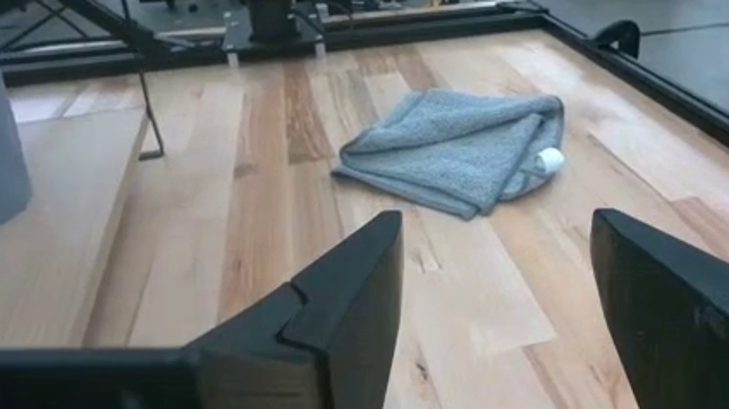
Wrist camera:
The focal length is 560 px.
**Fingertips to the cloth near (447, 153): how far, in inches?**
13.5 inches

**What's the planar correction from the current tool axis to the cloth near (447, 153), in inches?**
0.3 inches to the left, 4.7 inches down

